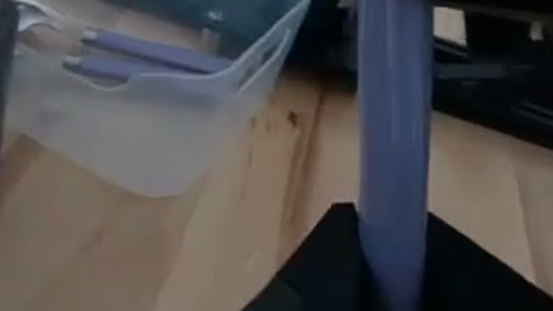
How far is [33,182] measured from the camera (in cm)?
28.0

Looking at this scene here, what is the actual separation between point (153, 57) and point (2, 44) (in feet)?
0.427

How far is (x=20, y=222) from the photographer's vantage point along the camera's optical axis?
26.3 cm

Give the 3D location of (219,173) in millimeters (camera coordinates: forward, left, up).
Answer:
(313, 29, -9)

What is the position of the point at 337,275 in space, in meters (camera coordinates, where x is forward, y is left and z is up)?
(0.076, -0.008, -0.015)

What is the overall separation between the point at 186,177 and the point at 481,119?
216 mm

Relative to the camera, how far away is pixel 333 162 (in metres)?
0.340

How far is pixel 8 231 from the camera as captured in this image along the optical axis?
0.259 metres

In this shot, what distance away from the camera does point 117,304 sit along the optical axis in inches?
9.70

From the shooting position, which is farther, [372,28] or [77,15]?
[77,15]

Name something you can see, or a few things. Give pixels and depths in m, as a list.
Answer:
- pale lavender handle (393,113): 0.078 m

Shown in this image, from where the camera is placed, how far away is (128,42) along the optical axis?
363 millimetres

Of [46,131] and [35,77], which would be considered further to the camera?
[35,77]

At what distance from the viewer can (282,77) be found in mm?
388

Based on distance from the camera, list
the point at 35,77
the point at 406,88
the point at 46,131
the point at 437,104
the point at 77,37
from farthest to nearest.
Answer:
the point at 437,104, the point at 77,37, the point at 35,77, the point at 46,131, the point at 406,88

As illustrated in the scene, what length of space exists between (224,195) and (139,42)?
0.122m

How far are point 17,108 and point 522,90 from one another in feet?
1.020

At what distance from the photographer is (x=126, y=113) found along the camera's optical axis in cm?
32.8
